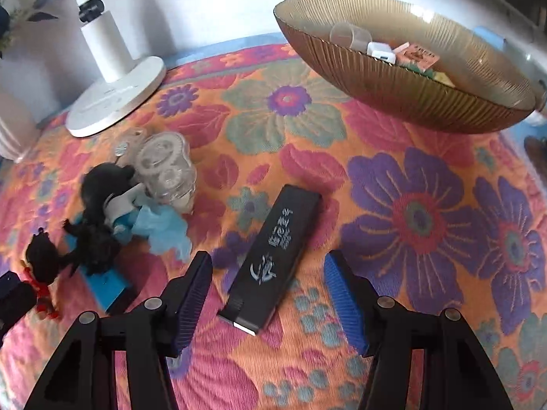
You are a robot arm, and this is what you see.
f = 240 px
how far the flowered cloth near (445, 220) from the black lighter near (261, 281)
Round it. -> Roughly 12 cm
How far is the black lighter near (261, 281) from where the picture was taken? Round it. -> Roughly 11 cm
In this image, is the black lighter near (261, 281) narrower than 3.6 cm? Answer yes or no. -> Yes
